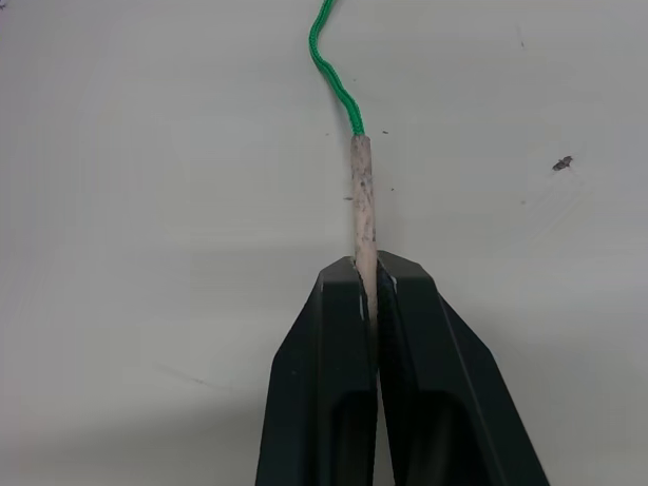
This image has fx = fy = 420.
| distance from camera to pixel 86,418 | 3 in |
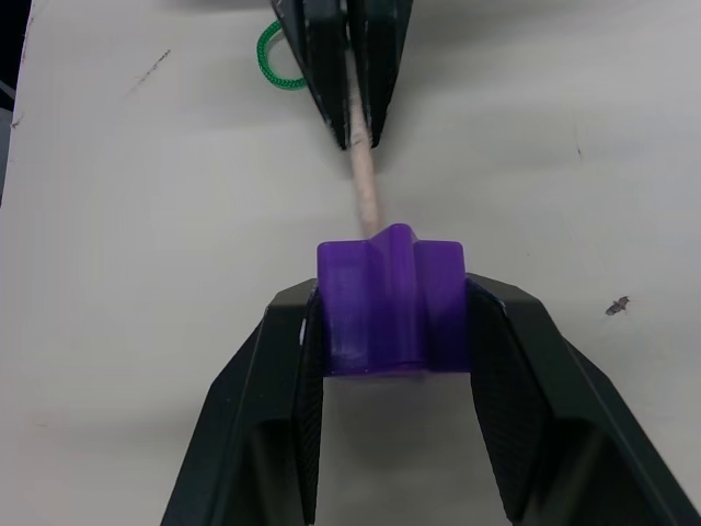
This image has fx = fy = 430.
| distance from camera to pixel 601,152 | 5 in |
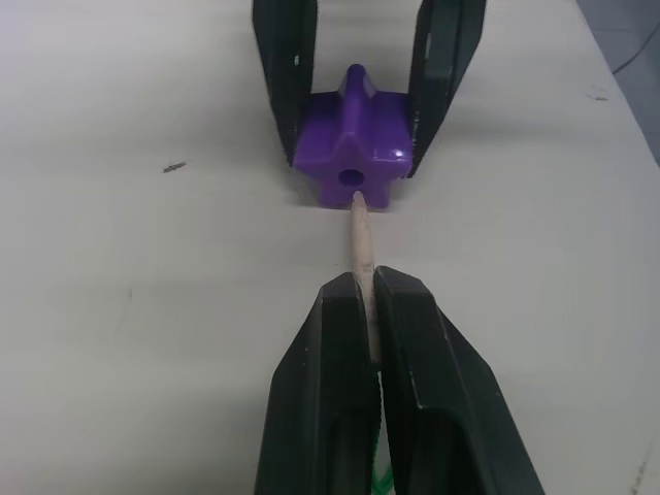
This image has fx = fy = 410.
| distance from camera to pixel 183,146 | 5 in |
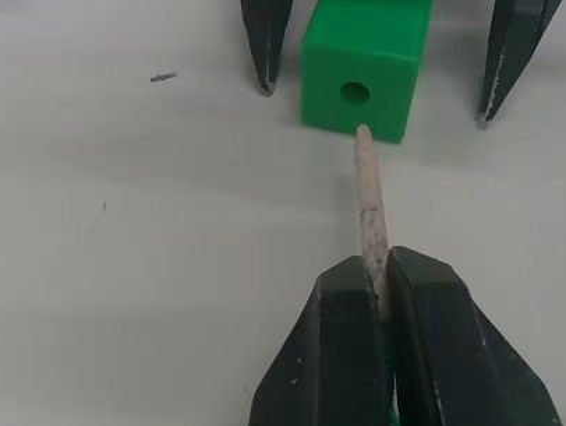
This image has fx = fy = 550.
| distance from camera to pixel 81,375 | 4 in |
